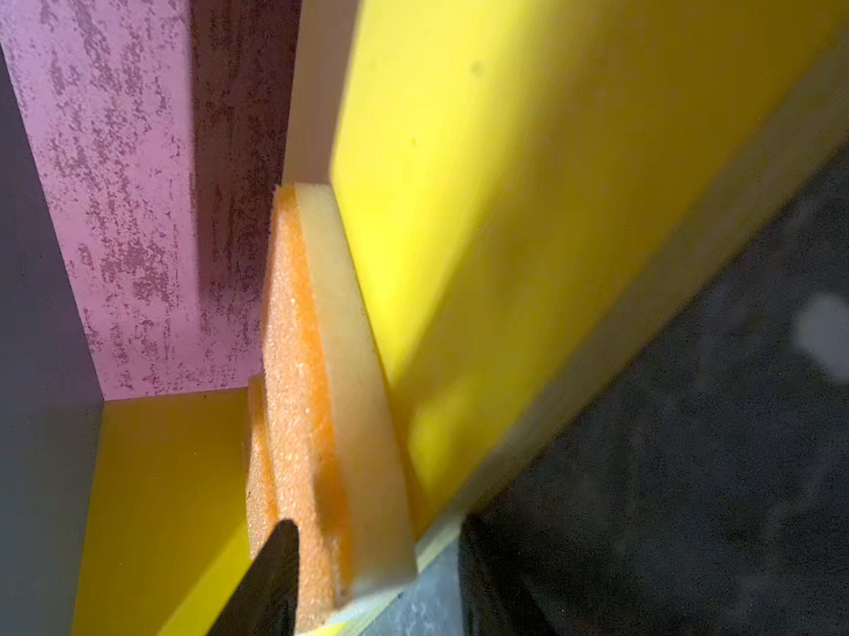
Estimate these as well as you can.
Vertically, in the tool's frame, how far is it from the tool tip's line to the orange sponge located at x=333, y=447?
Up 1.6 cm

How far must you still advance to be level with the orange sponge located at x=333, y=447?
1.0 cm

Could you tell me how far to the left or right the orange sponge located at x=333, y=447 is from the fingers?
Left 0.8 cm

